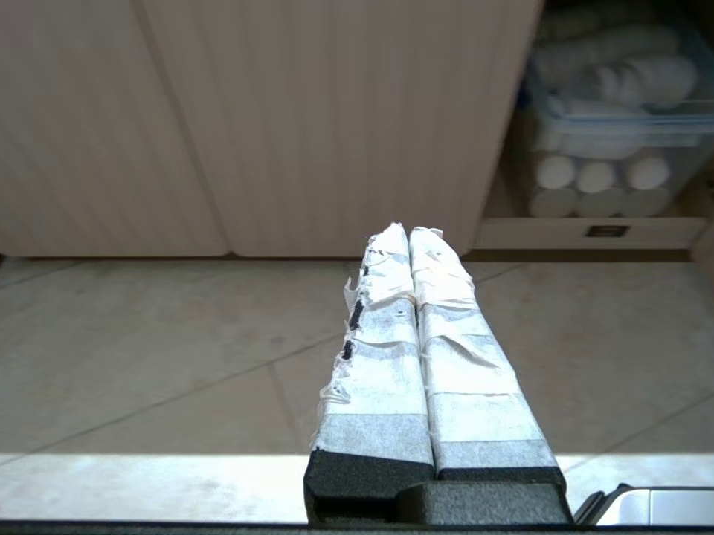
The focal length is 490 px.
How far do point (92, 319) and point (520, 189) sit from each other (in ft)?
2.639

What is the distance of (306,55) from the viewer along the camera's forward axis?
0.554m

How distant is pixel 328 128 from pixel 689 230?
2.191 feet

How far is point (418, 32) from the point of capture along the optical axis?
532 millimetres

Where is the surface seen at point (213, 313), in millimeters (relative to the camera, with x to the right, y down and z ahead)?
(-256, 84, 867)

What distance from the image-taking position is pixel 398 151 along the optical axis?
67.1 centimetres

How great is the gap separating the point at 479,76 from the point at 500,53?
0.034 metres

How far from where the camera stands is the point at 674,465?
2.284 feet

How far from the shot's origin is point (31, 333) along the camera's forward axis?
84.9 cm

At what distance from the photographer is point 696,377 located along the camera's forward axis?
0.776 meters

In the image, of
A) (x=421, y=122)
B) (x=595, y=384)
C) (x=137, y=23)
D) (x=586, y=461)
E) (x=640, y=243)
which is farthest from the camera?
(x=640, y=243)

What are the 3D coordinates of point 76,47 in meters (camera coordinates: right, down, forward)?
(-0.316, -0.248, 0.551)

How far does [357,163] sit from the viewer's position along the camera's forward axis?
69.0 centimetres

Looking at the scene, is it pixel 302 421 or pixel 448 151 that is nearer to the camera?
pixel 448 151

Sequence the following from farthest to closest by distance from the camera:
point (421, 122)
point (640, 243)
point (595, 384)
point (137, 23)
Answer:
point (640, 243), point (595, 384), point (421, 122), point (137, 23)

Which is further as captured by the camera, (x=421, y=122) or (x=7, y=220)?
(x=7, y=220)

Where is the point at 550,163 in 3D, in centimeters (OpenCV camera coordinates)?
(31.2, -16.7, 77.4)

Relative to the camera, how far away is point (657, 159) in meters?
0.760

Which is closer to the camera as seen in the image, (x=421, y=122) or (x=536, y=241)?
(x=421, y=122)

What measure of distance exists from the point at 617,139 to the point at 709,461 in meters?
0.501

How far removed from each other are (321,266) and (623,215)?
0.559m

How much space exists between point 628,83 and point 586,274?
1.111 feet

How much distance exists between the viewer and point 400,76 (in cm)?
57.6
